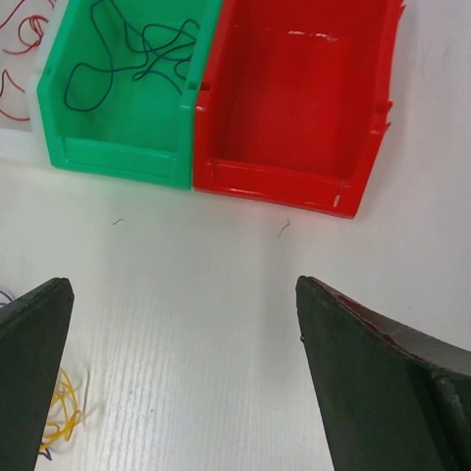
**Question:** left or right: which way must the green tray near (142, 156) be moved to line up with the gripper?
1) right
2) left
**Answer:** 1) right

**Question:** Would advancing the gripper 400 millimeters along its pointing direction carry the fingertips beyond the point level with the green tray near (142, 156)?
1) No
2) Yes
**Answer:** 2) Yes

